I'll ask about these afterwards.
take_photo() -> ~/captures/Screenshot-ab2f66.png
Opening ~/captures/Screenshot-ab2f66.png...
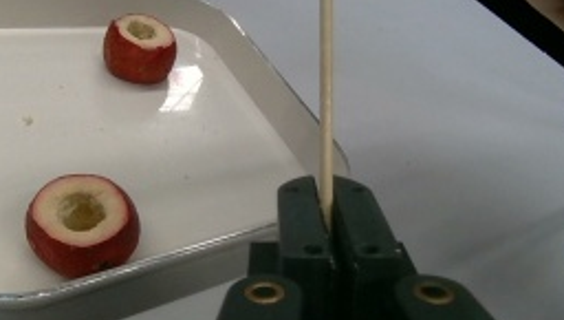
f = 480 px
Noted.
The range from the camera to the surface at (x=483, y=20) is 45.0 cm.
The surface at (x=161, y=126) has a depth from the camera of 19.8 cm.
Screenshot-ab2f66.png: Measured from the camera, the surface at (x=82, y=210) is 14.0 cm away.
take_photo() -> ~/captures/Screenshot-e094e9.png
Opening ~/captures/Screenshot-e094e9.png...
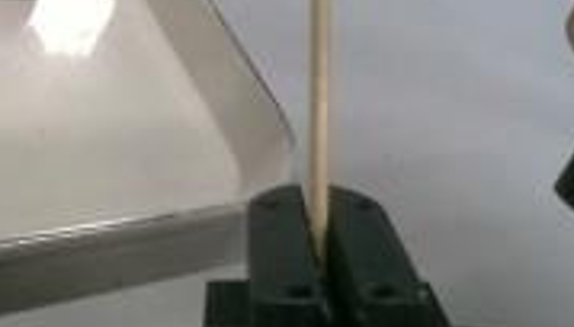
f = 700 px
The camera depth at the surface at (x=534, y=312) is 22.2 cm.
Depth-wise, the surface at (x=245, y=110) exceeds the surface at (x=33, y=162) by 3.7 cm.
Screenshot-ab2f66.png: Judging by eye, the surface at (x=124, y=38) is 19.8 cm from the camera.
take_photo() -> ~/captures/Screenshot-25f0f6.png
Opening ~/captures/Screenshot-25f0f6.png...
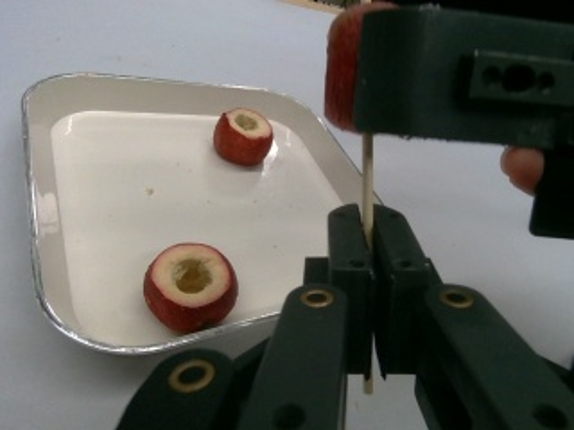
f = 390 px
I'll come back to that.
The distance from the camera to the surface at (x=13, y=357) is 12.3 cm.
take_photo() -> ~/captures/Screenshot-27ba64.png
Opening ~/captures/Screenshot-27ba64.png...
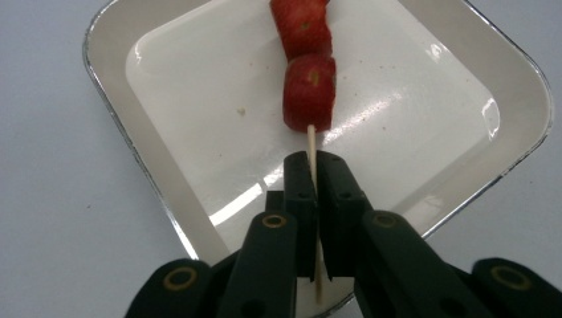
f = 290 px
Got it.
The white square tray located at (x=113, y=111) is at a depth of 10.5 cm.
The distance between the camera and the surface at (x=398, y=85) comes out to 13.0 cm.
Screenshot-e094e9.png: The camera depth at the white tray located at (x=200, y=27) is 21.3 cm.
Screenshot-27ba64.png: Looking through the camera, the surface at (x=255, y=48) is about 13.5 cm away.
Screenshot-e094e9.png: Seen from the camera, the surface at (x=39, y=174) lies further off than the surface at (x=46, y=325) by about 2.2 cm.
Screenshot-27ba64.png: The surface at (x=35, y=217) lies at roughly 11.2 cm from the camera.
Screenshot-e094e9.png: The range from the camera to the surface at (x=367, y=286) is 7.6 cm.
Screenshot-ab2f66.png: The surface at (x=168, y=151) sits 19.0 cm from the camera.
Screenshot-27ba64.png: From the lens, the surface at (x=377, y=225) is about 6.5 cm away.
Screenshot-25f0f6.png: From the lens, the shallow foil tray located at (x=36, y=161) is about 16.2 cm away.
